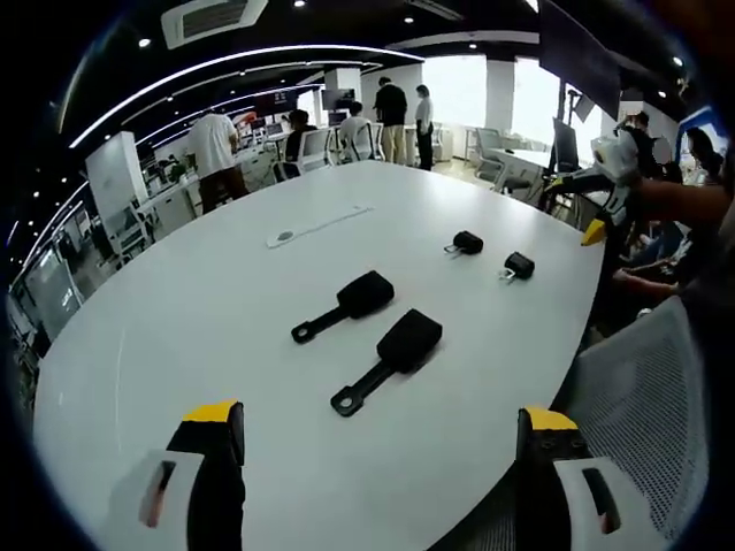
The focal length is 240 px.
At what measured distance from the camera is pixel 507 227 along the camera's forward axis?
54.4cm

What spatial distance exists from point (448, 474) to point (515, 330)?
0.726 ft

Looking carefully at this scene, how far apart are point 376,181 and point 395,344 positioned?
726 millimetres

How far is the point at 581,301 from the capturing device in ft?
1.06

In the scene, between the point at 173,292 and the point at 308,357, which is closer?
the point at 308,357

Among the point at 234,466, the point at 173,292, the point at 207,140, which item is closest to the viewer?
the point at 234,466

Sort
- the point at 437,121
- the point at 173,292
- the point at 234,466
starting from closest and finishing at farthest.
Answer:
1. the point at 234,466
2. the point at 173,292
3. the point at 437,121

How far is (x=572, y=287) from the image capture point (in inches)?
14.06

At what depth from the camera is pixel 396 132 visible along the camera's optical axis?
325.3 centimetres

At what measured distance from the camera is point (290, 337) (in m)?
0.32

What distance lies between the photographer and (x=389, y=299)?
35.6cm

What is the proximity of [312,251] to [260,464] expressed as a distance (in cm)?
39.4

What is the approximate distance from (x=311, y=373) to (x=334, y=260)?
23.6cm

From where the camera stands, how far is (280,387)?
260 millimetres

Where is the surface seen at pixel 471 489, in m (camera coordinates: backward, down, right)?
(-0.150, 0.204, 0.098)

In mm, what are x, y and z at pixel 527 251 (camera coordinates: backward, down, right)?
(-458, -60, 354)

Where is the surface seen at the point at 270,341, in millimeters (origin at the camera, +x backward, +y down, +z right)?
(-316, 90, -137)

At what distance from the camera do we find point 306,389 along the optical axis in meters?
0.26

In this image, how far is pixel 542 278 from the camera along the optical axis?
38.2cm

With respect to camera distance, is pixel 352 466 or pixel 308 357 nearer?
pixel 352 466

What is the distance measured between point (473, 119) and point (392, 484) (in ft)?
16.98

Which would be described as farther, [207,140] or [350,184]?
[207,140]

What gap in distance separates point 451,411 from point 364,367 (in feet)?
0.38
